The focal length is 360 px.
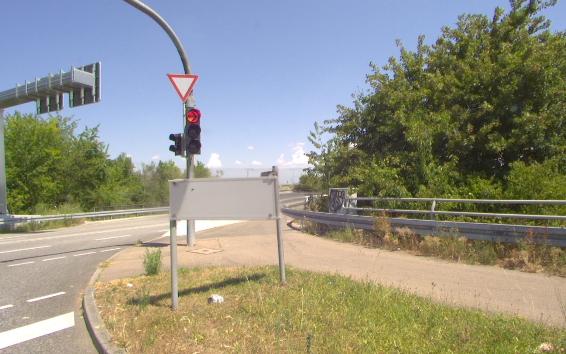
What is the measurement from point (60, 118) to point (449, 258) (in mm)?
35783

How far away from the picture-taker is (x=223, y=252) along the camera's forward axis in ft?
27.7

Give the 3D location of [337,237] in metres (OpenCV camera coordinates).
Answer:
(1.42, 1.52, 9.39)

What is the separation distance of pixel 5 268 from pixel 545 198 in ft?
36.8

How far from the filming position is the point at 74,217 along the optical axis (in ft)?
84.9

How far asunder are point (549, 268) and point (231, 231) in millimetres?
9862

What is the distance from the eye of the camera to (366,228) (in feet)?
29.0

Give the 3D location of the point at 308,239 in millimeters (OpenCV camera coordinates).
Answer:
(695, 1630, 9721)

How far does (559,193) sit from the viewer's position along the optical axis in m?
7.05

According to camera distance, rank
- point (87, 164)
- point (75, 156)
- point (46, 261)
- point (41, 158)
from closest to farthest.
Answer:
1. point (46, 261)
2. point (41, 158)
3. point (75, 156)
4. point (87, 164)

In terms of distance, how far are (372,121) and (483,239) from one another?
5756 millimetres

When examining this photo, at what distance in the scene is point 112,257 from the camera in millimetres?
8540

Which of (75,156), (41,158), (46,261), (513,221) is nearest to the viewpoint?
(513,221)

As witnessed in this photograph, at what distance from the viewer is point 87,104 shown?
19.8 metres

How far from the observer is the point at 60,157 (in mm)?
33512

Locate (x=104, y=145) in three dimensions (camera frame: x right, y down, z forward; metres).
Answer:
(-16.70, -2.83, 34.39)

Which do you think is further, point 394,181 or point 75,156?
point 75,156

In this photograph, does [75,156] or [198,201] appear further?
[75,156]

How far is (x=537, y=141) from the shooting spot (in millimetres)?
8480

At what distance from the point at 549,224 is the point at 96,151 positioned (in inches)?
1384

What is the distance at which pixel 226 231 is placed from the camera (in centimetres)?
1342

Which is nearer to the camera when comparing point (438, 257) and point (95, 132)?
point (438, 257)

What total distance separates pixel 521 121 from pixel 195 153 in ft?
26.7
